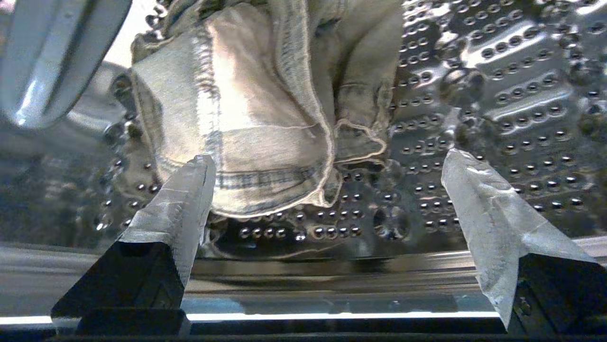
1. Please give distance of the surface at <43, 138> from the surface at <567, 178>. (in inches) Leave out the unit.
15.4
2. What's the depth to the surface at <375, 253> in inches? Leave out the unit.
10.2
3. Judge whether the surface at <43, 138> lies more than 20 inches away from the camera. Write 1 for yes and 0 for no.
0
